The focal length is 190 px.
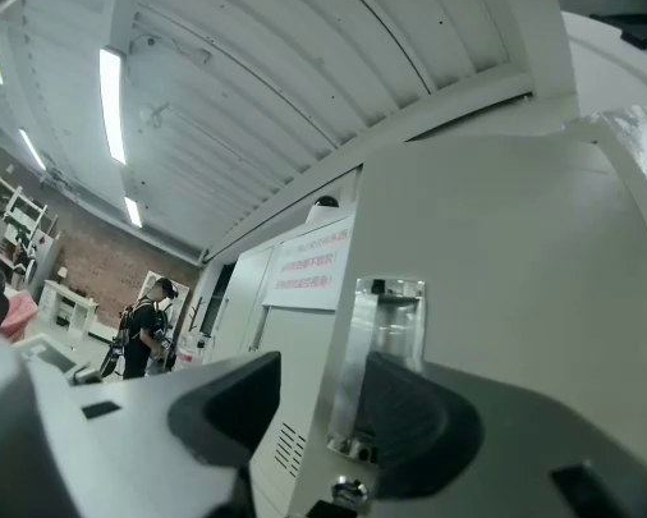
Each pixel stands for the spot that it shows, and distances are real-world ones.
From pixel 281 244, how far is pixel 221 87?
139.5 cm

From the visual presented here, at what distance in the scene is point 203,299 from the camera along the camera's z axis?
368.0 centimetres

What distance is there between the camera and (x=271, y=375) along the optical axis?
0.283ft

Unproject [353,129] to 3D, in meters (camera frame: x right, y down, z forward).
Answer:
(0.208, -0.889, 1.175)

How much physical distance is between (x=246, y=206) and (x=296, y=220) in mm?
922

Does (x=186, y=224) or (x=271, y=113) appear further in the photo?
(x=186, y=224)

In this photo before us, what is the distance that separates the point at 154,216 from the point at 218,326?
4.252 meters

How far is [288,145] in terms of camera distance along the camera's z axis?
1.392 meters

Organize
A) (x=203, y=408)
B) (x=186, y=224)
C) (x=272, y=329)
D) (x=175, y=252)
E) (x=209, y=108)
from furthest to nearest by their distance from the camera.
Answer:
(x=175, y=252) > (x=186, y=224) > (x=209, y=108) > (x=272, y=329) > (x=203, y=408)

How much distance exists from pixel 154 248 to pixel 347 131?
4888 millimetres

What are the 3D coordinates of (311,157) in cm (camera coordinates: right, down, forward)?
(-9.8, -82.9, 147.1)

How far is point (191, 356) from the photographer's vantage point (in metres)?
1.553

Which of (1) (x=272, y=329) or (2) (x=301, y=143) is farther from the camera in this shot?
(2) (x=301, y=143)

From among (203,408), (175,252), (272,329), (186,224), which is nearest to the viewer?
(203,408)

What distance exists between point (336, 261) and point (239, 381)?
233 mm

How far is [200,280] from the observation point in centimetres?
414.0

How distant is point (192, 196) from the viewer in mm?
2306

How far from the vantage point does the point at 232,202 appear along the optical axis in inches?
90.66

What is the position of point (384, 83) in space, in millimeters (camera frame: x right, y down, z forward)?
(349, -998, 847)

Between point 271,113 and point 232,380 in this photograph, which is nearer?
point 232,380

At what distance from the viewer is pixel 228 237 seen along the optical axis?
313.7 centimetres

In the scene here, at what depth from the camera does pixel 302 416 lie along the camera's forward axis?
0.203 m

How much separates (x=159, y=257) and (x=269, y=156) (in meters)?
4.154
